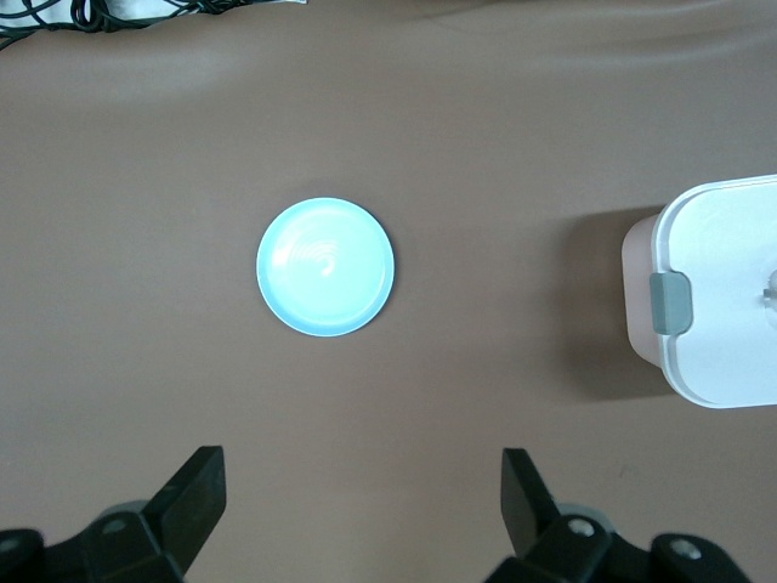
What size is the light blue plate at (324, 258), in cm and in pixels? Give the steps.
Actual size ≈ 18.4 cm
Edges: (325, 198), (325, 335)
Apparent size = 335 - 198 = 137 px
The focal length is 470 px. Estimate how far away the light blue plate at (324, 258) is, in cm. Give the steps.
Distance = focal length × actual size / apparent size = 470 × 18.4 / 137 = 63.1 cm
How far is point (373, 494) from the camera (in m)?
0.66
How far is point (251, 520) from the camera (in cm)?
67.0
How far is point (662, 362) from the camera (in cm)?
50.5
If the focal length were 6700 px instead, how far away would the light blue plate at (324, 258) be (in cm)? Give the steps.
Distance = focal length × actual size / apparent size = 6700 × 18.4 / 137 = 899.9 cm
